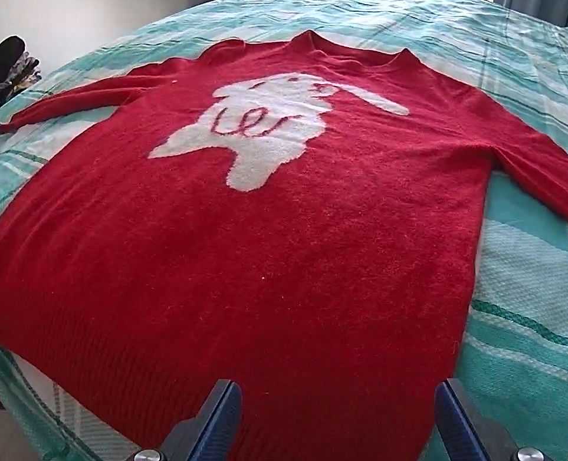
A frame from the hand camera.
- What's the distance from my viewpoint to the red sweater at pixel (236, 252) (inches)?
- About 7.1 inches.
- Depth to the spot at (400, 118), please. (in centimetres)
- Roughly 29.9 centimetres from the viewpoint.
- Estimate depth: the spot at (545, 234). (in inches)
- 7.8 inches, roughly.
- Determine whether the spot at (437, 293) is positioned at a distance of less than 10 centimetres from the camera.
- No.
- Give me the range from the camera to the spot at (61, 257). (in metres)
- 0.193 metres, roughly.
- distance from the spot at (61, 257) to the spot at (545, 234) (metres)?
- They're about 0.311 metres apart.
